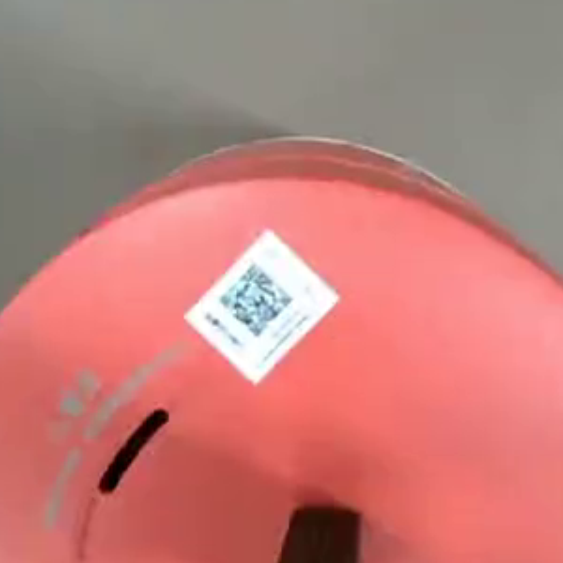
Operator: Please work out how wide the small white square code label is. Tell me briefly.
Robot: The small white square code label has a width of 2.5cm.
